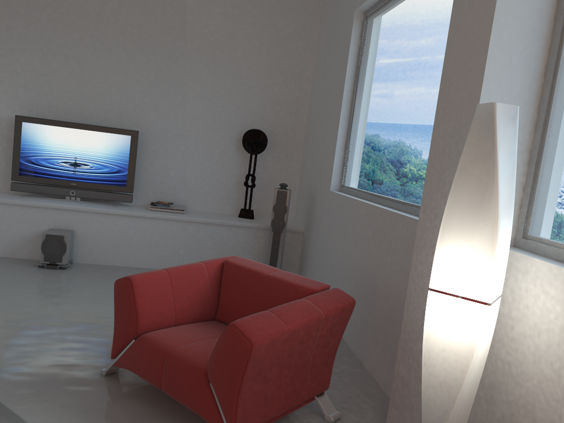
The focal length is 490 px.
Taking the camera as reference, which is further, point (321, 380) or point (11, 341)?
point (11, 341)

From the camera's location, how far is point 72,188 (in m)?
5.78

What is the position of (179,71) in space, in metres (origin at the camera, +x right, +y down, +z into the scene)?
(-1.26, -1.73, 6.05)

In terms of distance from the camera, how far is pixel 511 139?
1.81 metres

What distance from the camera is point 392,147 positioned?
154 inches

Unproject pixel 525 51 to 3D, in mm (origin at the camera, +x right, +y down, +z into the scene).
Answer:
(1102, -725, 2213)

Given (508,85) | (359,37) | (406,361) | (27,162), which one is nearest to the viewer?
(508,85)

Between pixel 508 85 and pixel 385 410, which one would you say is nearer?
pixel 508 85

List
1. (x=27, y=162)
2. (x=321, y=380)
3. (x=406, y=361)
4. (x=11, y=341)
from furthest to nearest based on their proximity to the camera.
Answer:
1. (x=27, y=162)
2. (x=11, y=341)
3. (x=321, y=380)
4. (x=406, y=361)

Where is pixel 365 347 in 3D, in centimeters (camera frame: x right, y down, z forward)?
(64, 103, 370)

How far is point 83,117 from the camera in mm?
5913

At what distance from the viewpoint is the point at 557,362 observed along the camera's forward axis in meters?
1.87

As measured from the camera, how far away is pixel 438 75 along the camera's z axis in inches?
129

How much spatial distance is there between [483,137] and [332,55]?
397 centimetres

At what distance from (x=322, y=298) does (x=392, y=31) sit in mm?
2556

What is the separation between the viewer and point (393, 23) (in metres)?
4.16

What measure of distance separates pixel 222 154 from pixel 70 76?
79.2 inches

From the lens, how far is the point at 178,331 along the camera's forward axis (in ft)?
9.42

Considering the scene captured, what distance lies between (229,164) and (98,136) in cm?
161

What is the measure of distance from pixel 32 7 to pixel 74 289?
341 centimetres

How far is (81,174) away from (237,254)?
206 centimetres

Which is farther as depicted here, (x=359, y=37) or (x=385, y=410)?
(x=359, y=37)

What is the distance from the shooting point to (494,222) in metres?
1.75
